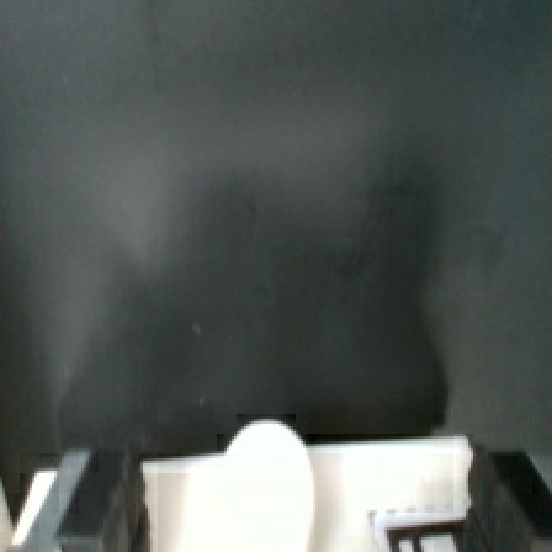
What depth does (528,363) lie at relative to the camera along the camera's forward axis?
0.359ft

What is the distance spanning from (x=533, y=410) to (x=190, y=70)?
0.357 feet

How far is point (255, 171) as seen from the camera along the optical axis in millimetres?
88

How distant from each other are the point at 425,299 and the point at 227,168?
0.054 m

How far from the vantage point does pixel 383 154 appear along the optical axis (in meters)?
0.090

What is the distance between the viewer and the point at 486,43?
0.086 metres

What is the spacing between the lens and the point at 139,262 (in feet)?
0.298

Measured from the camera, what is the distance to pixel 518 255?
10.0 cm

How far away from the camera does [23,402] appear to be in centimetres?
9.7

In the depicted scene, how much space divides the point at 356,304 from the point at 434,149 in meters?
0.028

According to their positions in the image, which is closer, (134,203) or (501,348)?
(134,203)

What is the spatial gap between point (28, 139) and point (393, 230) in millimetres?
82

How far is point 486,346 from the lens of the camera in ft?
0.350

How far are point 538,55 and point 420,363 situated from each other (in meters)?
0.049

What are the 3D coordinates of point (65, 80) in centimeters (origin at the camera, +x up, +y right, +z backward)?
(2.2, -4.4, -8.0)

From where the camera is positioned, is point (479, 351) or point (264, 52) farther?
point (479, 351)

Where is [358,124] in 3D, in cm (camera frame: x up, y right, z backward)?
(1.9, 1.8, -8.8)

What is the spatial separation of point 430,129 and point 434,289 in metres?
0.024

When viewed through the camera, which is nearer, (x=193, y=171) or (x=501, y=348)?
(x=193, y=171)

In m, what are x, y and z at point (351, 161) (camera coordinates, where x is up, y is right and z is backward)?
(0.014, 0.016, -0.090)

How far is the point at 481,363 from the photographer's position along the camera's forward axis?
0.108 metres
